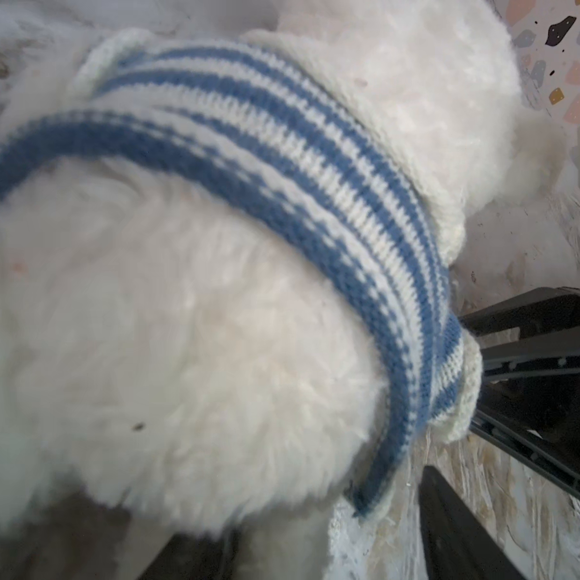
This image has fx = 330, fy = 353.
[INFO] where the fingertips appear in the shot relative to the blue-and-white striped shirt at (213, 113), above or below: below
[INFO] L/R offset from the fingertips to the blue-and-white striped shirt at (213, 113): left 1.9cm
